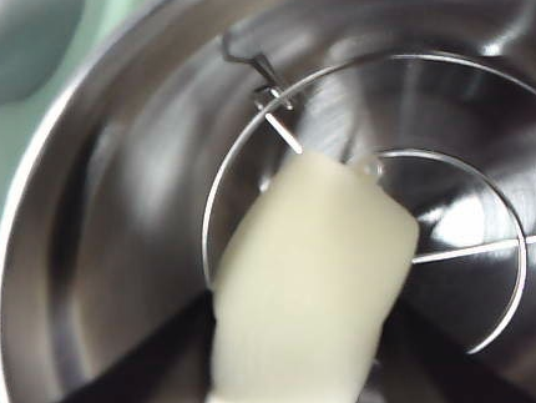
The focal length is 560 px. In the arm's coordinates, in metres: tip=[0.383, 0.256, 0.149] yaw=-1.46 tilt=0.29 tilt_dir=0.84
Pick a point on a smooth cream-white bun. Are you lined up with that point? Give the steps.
Smooth cream-white bun: at (309, 300)
Spot straight below the gripper: (298, 307)
Gap right in the picture ≈ 0.005 m
Gap up in the picture ≈ 0.009 m
Picture right, in the arm's axes = (cos(yaw), sin(yaw)) = (cos(-1.46), sin(-1.46)) = (0.111, -0.994)
Picture up, in the arm's axes = (-sin(yaw), cos(yaw)) = (0.994, 0.111)
Move = gap right × picture right + gap up × picture up = 0.005 × (0.111, -0.994) + 0.009 × (0.994, 0.111) = (0.010, -0.004) m
Goal = tip + move = (0.383, 0.256) + (0.010, -0.004) = (0.393, 0.252) m
Distance to move = √(0.010² + (-0.004)²) = 0.011 m
Lined up (within 0.02 m)? 0.011 < 0.02, so yes
